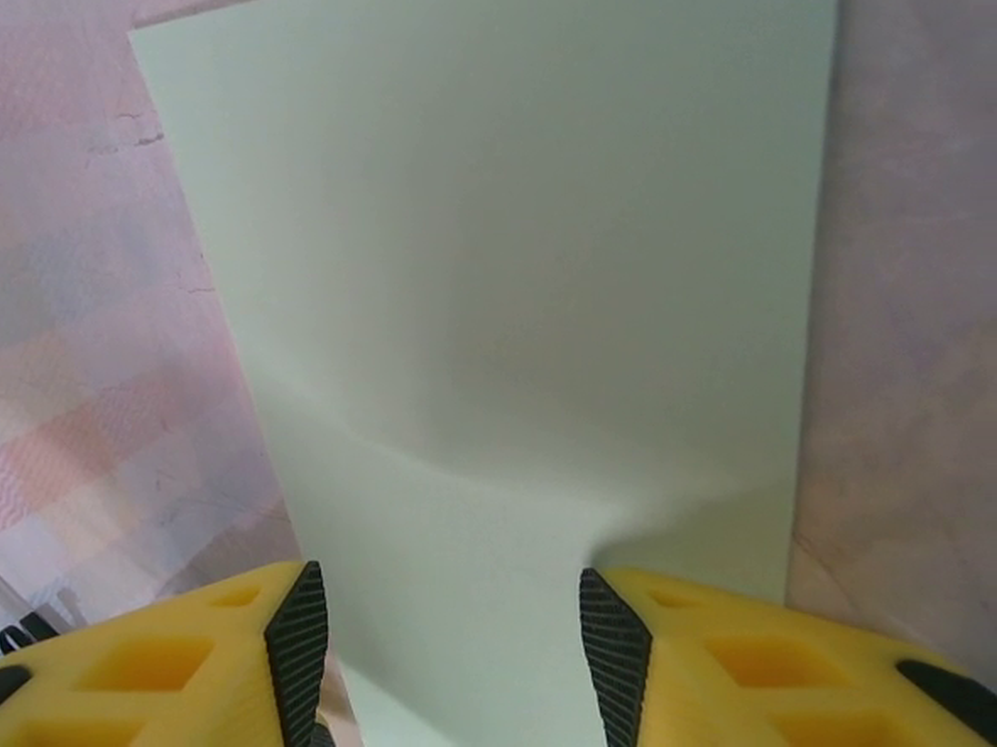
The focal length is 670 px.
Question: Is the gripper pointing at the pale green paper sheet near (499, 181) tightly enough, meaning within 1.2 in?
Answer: No

